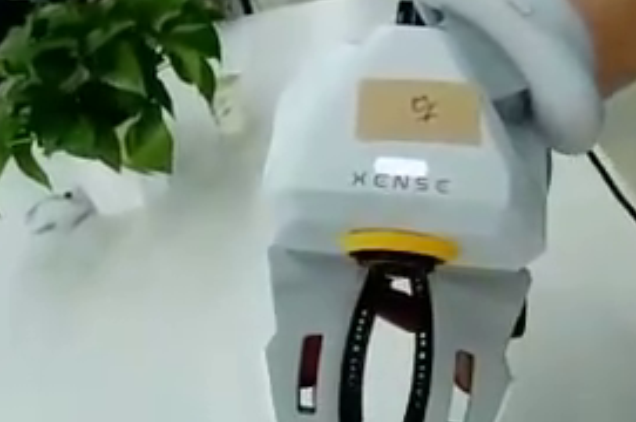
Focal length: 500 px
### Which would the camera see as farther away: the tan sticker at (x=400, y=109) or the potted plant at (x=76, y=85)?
the potted plant

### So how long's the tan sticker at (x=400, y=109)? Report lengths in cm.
around 2.5 cm

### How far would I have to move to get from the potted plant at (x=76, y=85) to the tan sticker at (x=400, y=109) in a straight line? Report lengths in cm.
around 48.7 cm

